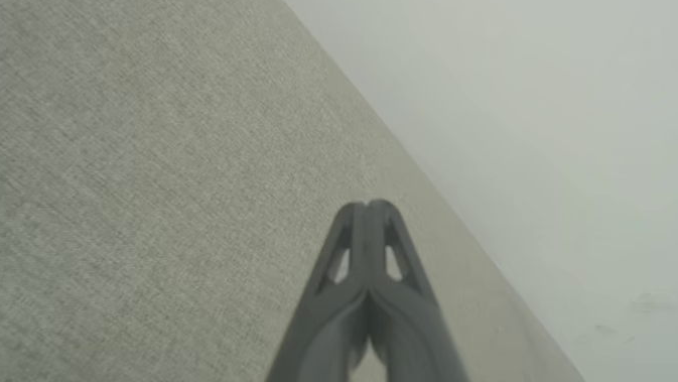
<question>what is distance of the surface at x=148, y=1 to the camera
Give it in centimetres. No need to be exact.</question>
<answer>27</answer>
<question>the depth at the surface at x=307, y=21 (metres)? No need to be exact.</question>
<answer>0.62</answer>
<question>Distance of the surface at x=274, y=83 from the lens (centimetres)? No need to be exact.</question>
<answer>33</answer>
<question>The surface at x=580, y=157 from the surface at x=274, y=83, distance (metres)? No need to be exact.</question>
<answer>0.51</answer>
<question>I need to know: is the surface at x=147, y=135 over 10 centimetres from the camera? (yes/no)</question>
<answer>yes</answer>
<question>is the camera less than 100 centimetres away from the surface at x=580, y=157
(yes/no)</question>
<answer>yes</answer>
